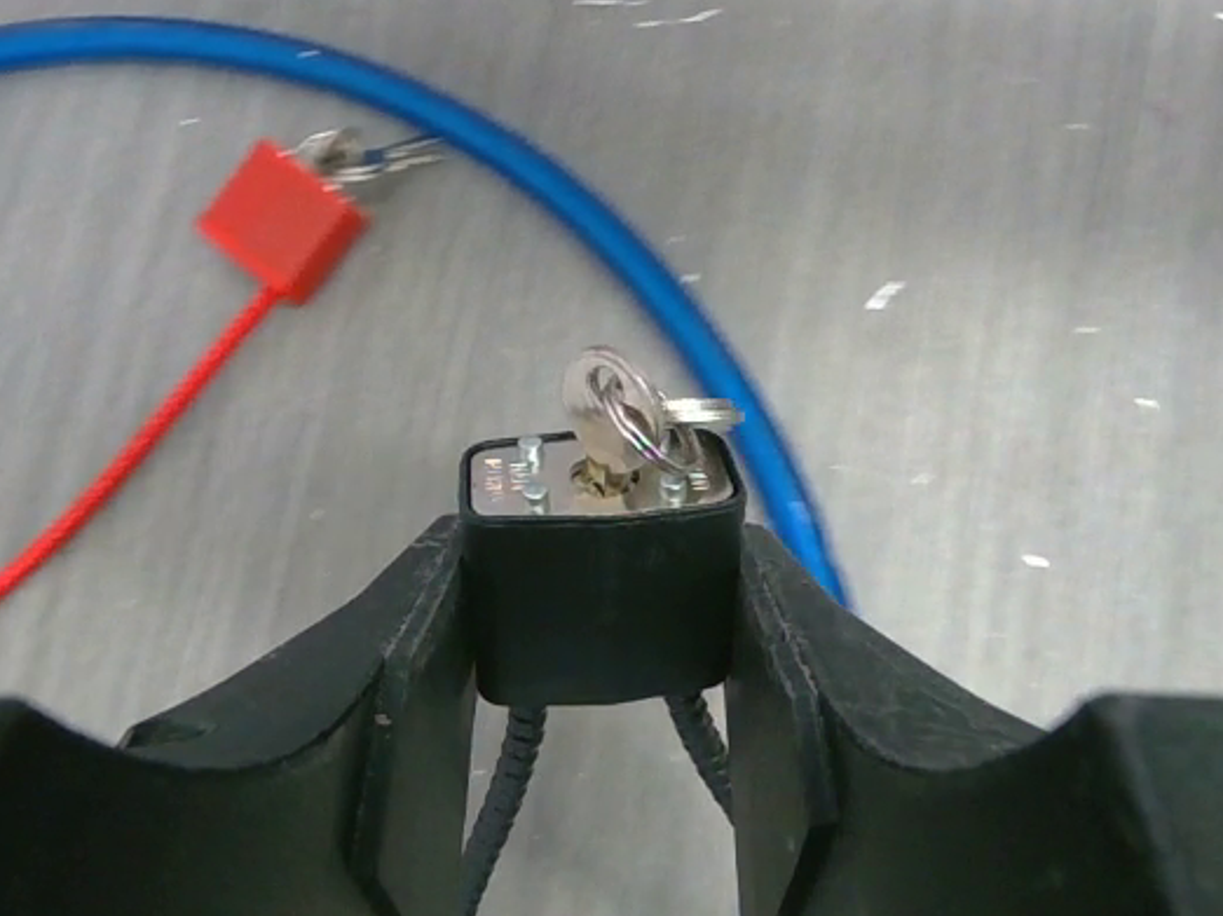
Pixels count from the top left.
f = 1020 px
> What is the true 3D distance from the black padlock located at column 598, row 610 to the red padlock located at column 284, row 221 in centimetres? Leave out the unit.
18
> Depth-wise, the red padlock located at column 284, row 221 or the silver key located at column 605, row 399: which comes first?
silver key
> Tell me if the red padlock located at column 284, row 221 is wider than 2 cm.
Yes
